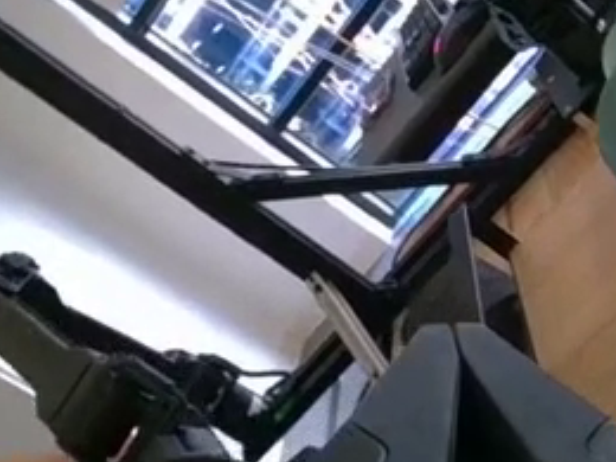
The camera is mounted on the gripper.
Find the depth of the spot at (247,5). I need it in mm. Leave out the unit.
3488
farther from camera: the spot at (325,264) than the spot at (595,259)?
Yes.
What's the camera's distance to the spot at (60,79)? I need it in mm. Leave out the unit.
798
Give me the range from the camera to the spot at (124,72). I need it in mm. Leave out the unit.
3418
